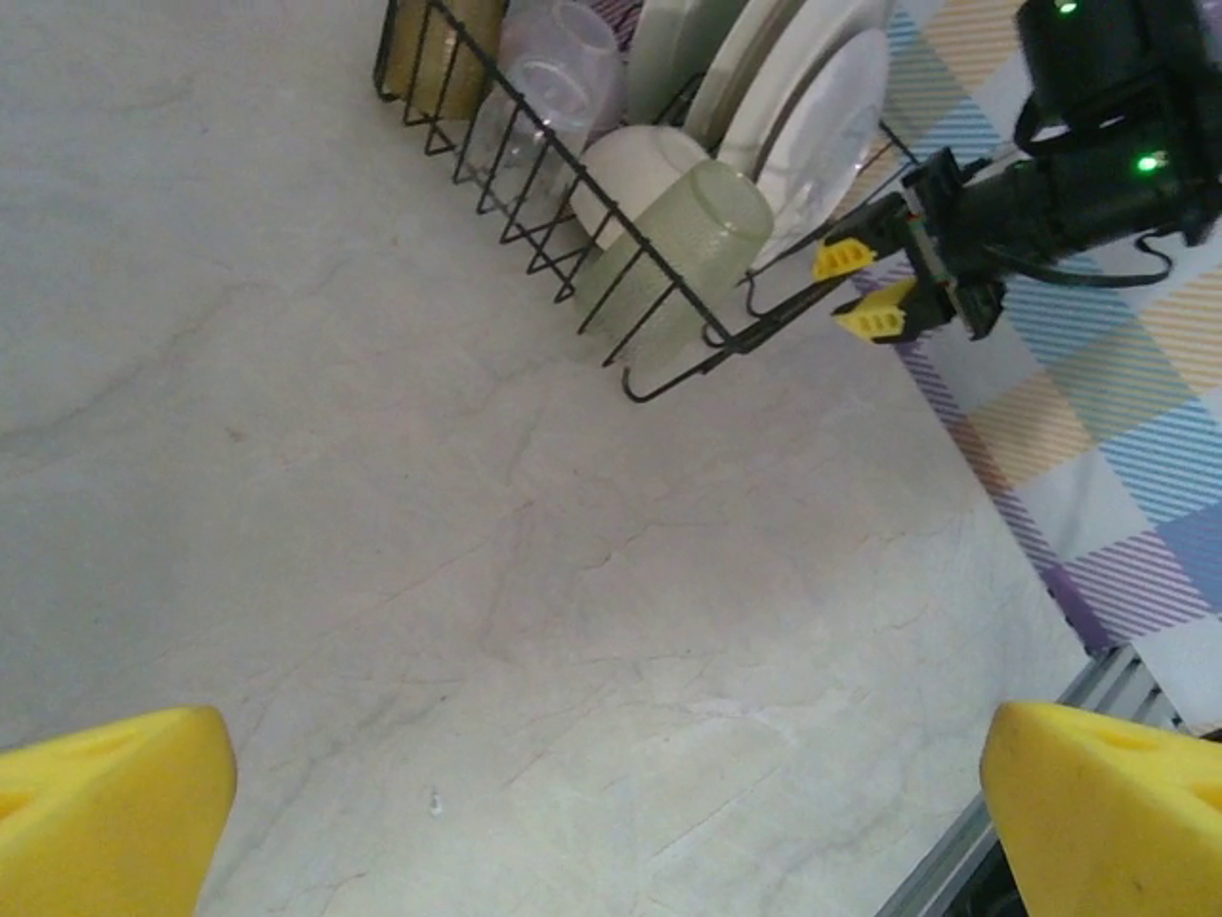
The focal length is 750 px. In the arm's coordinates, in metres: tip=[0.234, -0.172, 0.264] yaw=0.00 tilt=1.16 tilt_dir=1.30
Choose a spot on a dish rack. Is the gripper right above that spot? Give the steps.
Dish rack: at (548, 230)
Where the gripper would land: (240, 911)
Error right in the image ≈ 0.081 m
Error up in the image ≈ 0.376 m
Image right, in the arm's axes = (cos(yaw), sin(yaw)) = (cos(0.00), sin(0.00)) = (1.000, 0.000)
Image up, in the arm's axes = (-sin(yaw), cos(yaw)) = (0.000, 1.000)
Move = error right · image right + error up · image up = 0.081 · (1.000, 0.000) + 0.376 · (0.000, 1.000) = (0.081, 0.376) m
Goal = tip + move = (0.234, -0.172) + (0.081, 0.376) = (0.315, 0.204) m
Length of the move = √(0.081² + 0.376²) = 0.385 m
Lined up (within 0.02 m)? 0.385 ≥ 0.02, so no
